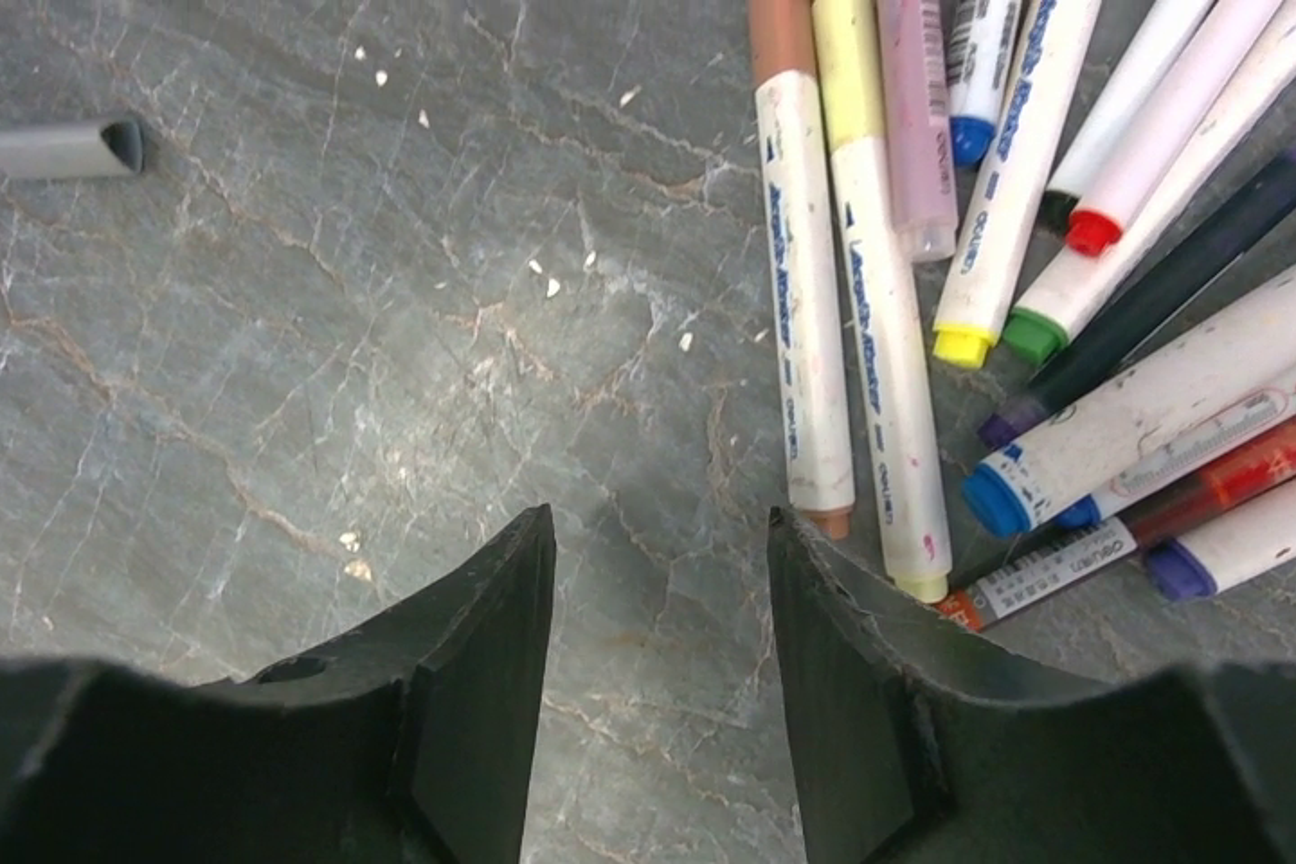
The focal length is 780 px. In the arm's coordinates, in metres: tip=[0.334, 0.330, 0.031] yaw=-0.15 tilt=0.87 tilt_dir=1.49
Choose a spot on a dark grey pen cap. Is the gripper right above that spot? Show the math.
Dark grey pen cap: pixel (87, 148)
Spot straight below the gripper: (670, 509)
Gap right in the image ≈ -0.129 m
Gap up in the image ≈ 0.081 m
Image right, in the arm's axes = (cos(yaw), sin(yaw)) = (cos(-0.15), sin(-0.15)) = (0.989, -0.149)
Image up, in the arm's axes = (-sin(yaw), cos(yaw)) = (0.149, 0.989)
Move = gap right * image right + gap up * image up = -0.129 * (0.989, -0.149) + 0.081 * (0.149, 0.989) = (-0.116, 0.099) m
Goal = tip + move = (0.334, 0.330) + (-0.116, 0.099) = (0.218, 0.429) m
Distance to move = sqrt((-0.116)^2 + 0.099^2) = 0.153 m
Lined up (within 0.02 m)? 0.153 >= 0.02, so no
